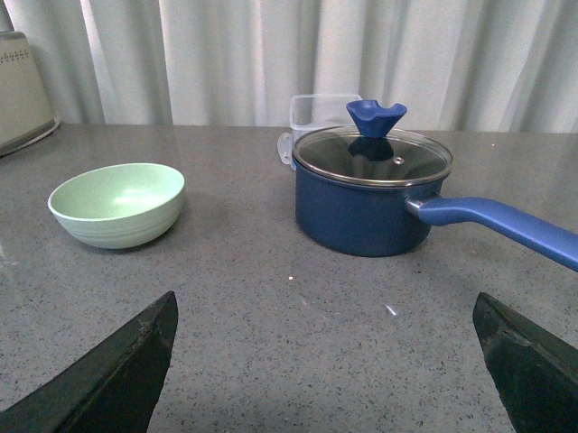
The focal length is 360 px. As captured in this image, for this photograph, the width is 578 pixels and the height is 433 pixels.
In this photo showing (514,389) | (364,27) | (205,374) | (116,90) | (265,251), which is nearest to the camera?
(514,389)

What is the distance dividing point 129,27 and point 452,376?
0.788m

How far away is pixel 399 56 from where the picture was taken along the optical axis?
69.3 centimetres

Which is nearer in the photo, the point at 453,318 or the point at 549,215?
the point at 453,318

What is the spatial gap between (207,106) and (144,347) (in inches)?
29.70

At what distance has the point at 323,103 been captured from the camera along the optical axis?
0.720 m

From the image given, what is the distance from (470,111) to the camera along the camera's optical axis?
0.767m

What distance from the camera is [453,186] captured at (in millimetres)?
527

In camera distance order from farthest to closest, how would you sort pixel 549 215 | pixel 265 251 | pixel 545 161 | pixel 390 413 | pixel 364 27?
pixel 364 27 > pixel 545 161 > pixel 549 215 > pixel 265 251 > pixel 390 413

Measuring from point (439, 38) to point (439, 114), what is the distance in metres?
0.145

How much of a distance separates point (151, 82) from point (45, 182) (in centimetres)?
34.5

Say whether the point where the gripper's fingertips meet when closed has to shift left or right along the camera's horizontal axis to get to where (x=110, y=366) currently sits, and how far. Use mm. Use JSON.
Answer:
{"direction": "left", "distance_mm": 43}

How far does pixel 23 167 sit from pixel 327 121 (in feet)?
1.801

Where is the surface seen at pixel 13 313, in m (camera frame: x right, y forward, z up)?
(-0.234, 0.302, -0.079)

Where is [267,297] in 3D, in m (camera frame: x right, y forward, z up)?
(-0.019, 0.321, -0.068)

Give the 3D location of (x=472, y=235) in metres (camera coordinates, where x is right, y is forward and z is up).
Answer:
(0.209, 0.409, -0.017)

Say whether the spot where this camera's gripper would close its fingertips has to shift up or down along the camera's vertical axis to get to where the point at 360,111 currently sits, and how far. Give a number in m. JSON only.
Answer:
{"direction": "up", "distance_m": 0.135}

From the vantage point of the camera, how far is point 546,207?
1.555ft

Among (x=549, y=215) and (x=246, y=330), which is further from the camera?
(x=549, y=215)

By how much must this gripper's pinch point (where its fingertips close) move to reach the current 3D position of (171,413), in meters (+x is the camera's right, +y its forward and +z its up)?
(-0.084, 0.129, -0.102)

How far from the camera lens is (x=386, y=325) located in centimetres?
29.3

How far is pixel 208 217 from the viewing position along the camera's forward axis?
17.31 inches

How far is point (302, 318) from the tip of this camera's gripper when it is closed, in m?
0.207

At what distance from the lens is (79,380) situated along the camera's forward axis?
0.066 metres

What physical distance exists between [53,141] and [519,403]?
82.1 centimetres

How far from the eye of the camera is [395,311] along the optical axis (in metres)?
0.307

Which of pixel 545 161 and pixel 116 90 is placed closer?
pixel 545 161
